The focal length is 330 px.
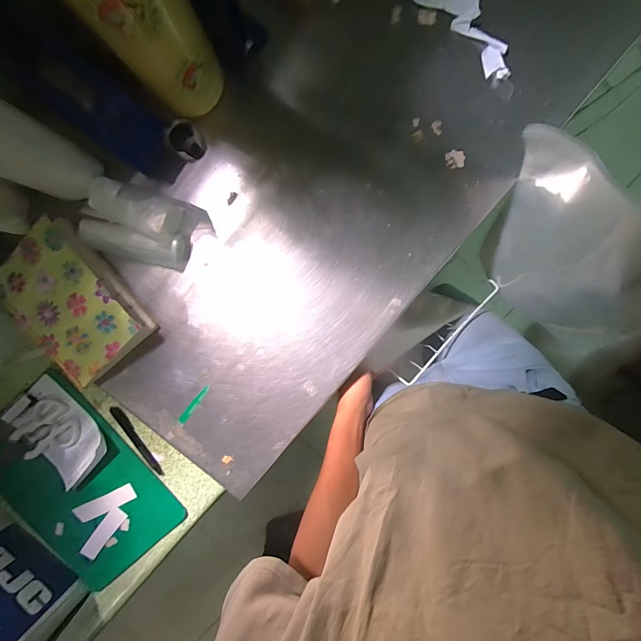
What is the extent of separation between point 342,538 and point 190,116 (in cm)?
52.4

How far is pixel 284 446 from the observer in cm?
48.0

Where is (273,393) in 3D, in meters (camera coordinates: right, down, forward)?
(-0.067, 0.108, 0.479)

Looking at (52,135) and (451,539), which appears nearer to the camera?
(451,539)

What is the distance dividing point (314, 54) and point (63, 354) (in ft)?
1.775

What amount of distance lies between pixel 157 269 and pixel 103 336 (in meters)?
0.115

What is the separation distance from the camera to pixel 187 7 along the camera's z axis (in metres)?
0.366

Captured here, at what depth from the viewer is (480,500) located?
0.262m

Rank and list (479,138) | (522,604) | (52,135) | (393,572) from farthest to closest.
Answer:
(479,138)
(52,135)
(393,572)
(522,604)

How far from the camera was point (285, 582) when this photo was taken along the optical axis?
0.324 meters

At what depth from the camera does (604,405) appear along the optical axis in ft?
4.130

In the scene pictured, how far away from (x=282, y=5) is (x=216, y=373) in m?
0.510

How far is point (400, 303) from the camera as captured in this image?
0.464 m

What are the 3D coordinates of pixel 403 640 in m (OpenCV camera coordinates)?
(0.048, 0.182, 0.178)

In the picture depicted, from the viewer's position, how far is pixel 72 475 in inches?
20.80

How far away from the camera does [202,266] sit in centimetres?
47.8

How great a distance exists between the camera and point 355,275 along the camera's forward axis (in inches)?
18.36

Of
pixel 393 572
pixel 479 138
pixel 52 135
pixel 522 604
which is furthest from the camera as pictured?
pixel 479 138

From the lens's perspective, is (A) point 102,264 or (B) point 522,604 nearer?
(B) point 522,604

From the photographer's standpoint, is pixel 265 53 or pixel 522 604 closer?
pixel 522 604

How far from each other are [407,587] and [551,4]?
730 millimetres

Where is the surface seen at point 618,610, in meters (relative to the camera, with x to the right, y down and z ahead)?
(0.153, 0.149, 0.158)

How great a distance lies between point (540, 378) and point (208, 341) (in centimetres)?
47.9
